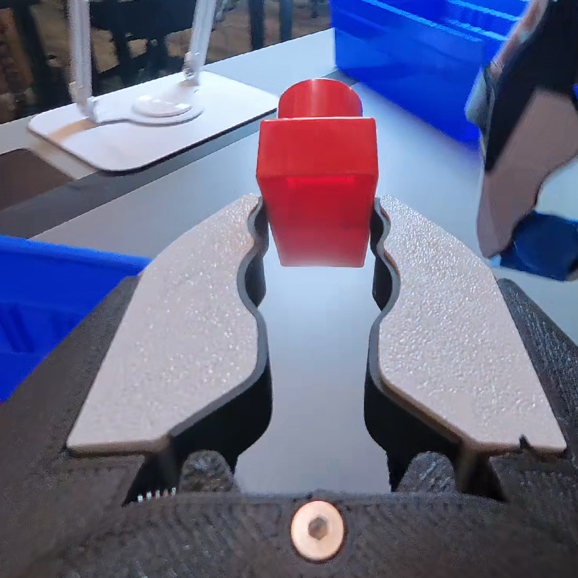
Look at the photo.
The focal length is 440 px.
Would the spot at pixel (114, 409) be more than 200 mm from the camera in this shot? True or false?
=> False
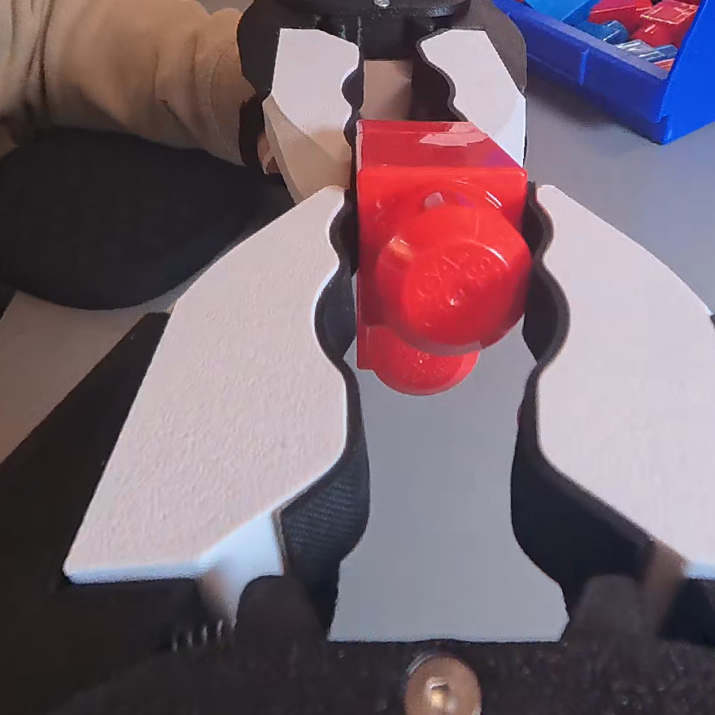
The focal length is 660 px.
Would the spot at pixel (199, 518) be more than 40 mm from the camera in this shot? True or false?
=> True
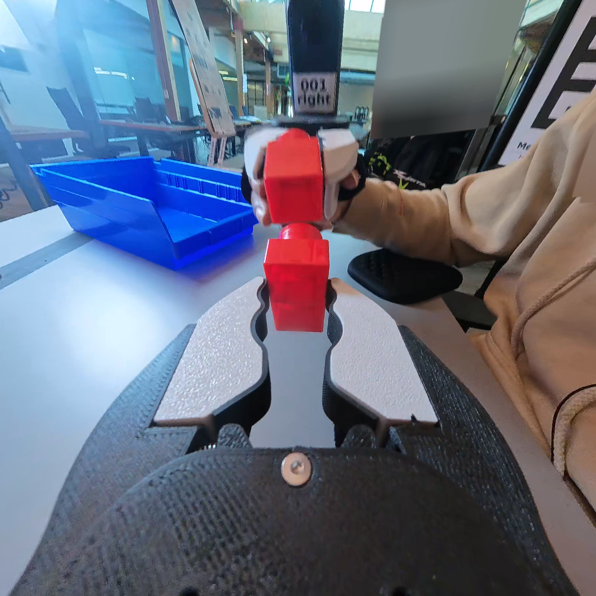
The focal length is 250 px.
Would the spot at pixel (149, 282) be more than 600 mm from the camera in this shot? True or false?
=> False
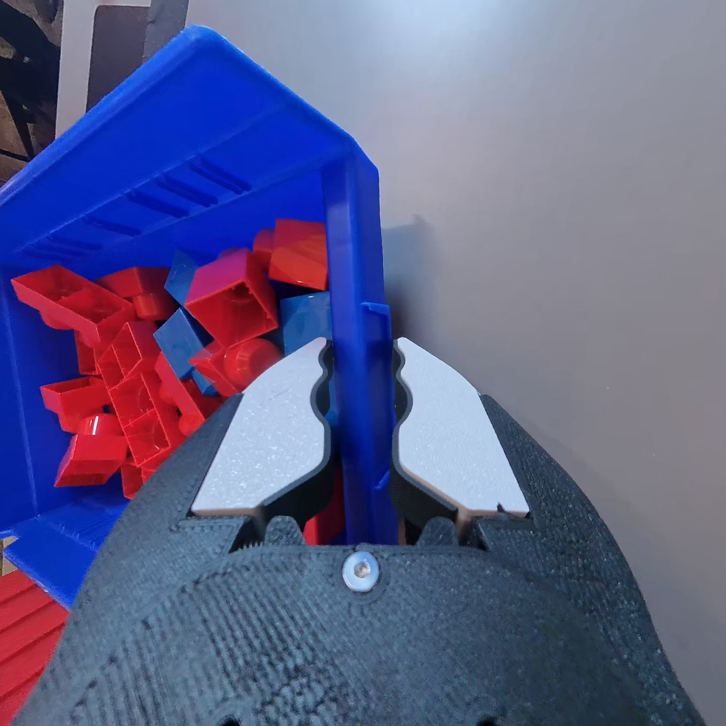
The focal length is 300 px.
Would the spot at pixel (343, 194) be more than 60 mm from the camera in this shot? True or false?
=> True
